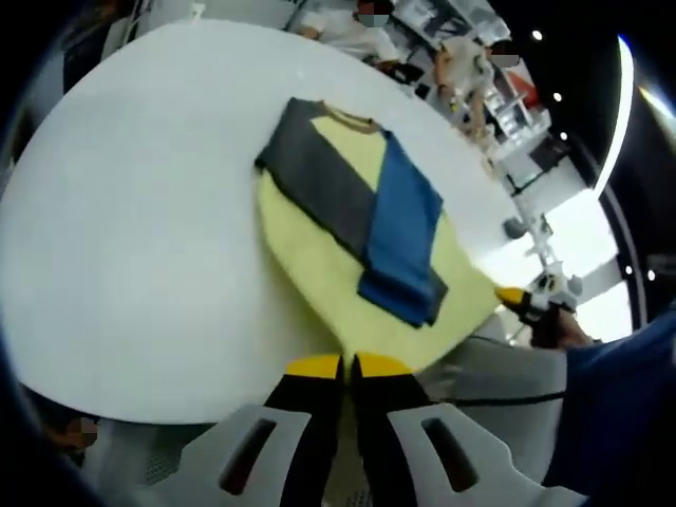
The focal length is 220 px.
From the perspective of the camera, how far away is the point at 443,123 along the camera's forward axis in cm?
72.5

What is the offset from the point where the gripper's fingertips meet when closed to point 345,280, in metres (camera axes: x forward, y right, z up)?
(0.045, 0.005, 0.032)

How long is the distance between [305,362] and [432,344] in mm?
135

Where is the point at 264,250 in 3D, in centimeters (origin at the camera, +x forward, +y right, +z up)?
(15.4, -5.6, 0.3)

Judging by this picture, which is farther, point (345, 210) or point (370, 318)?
point (345, 210)

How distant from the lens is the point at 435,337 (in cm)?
19.2

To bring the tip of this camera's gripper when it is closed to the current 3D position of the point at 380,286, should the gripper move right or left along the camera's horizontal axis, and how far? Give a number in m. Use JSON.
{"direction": "right", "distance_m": 0.035}

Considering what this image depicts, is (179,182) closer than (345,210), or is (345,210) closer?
(179,182)

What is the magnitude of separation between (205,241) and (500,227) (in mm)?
590

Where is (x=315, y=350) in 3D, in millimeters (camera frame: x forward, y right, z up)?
(140, -19, -63)

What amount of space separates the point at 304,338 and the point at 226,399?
67mm

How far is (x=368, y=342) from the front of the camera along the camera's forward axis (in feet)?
0.505

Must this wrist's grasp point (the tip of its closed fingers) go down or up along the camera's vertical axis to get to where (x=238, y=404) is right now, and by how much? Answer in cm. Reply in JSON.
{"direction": "down", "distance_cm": 3.7}

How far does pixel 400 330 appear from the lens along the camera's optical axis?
6.83 inches

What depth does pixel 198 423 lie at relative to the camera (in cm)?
8.2

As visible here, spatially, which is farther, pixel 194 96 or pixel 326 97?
pixel 326 97

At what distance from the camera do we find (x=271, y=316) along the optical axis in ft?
0.449

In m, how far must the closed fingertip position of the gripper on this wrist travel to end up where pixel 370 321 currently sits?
0.045

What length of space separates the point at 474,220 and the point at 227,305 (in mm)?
424

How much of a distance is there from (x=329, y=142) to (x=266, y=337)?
21.3 cm

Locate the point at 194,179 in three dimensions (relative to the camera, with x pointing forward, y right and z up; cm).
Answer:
(14.8, -12.2, 6.3)

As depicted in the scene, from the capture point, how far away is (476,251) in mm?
321

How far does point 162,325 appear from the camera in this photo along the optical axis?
97mm

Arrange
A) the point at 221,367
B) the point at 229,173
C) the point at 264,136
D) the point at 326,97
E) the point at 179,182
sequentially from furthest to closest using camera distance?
the point at 326,97 → the point at 264,136 → the point at 229,173 → the point at 179,182 → the point at 221,367

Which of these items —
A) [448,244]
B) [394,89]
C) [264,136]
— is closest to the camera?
[264,136]

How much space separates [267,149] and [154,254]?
0.141 m

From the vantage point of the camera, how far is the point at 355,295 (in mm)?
166
